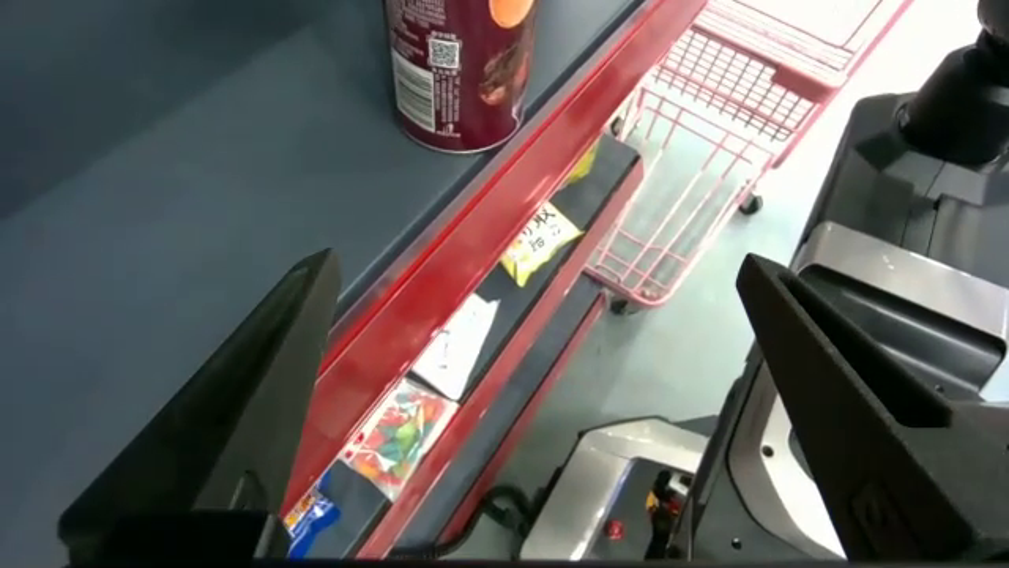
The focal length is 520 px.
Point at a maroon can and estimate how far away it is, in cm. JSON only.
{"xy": [461, 40], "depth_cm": 21.1}
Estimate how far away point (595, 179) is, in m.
0.81
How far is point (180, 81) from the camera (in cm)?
26.5
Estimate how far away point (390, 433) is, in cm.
57.0
